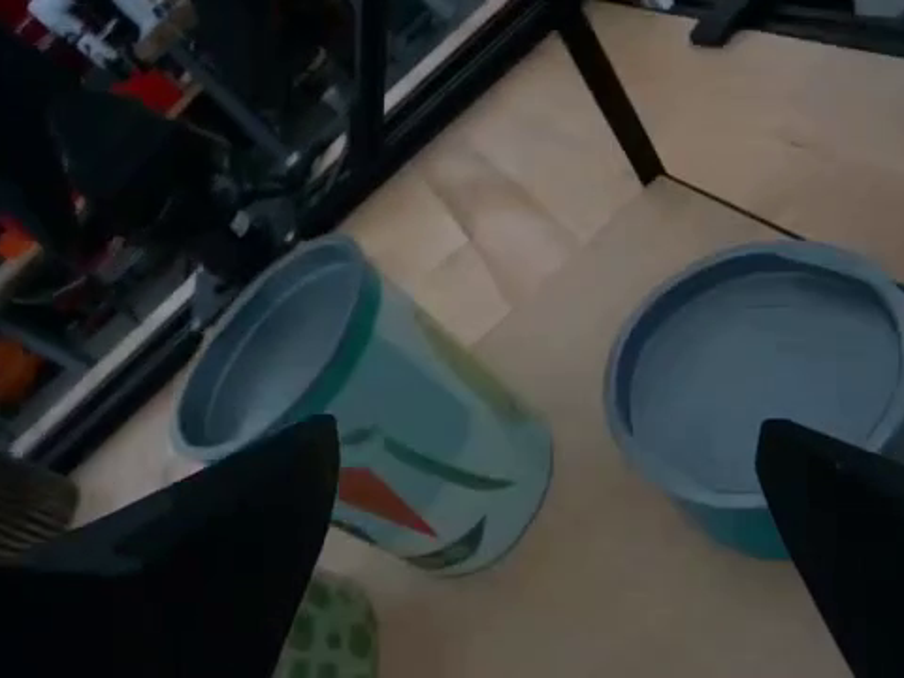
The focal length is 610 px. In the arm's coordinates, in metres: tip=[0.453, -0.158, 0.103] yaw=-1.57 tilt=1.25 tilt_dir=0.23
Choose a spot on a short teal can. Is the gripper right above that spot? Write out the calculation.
Short teal can: at (767, 392)
Spot straight below the gripper: (706, 590)
Offset right in the picture ≈ 0.032 m
Offset up in the picture ≈ 0.025 m
Picture right, in the arm's axes = (cos(yaw), sin(yaw)) = (cos(-1.57), sin(-1.57)) = (0.001, -1.000)
Picture up, in the arm's axes = (-sin(yaw), cos(yaw)) = (1.000, 0.001)
Move = offset right × picture right + offset up × picture up = 0.032 × (0.001, -1.000) + 0.025 × (1.000, 0.001) = (0.025, -0.032) m
Target = tip + move = (0.453, -0.158) + (0.025, -0.032) = (0.478, -0.190) m
Distance to move = √(0.025² + (-0.032)²) = 0.041 m
Lined up (within 0.02 m)? 0.041 ≥ 0.02, so no
